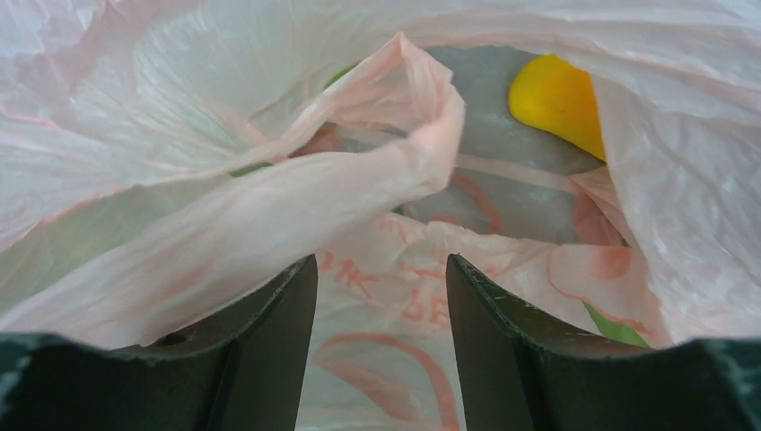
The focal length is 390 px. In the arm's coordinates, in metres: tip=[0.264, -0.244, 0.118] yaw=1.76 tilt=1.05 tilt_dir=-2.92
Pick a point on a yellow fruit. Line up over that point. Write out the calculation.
Yellow fruit: pixel (550, 98)
Going straight down, the gripper lands at: (389, 271)
Gap right in the picture ≈ 0.098 m
Gap up in the picture ≈ 0.103 m
Picture right, in the arm's axes = (cos(yaw), sin(yaw)) = (cos(1.76), sin(1.76)) = (-0.188, 0.982)
Picture up, in the arm's axes = (-sin(yaw), cos(yaw)) = (-0.982, -0.188)
Move = gap right * picture right + gap up * picture up = 0.098 * (-0.188, 0.982) + 0.103 * (-0.982, -0.188) = (-0.120, 0.077) m
New position = tip + move = (0.264, -0.244) + (-0.120, 0.077) = (0.144, -0.167) m
Length of the move = sqrt((-0.120)^2 + 0.077^2) = 0.143 m
Lined up before the move (within 0.02 m)? 0.143 >= 0.02, so no
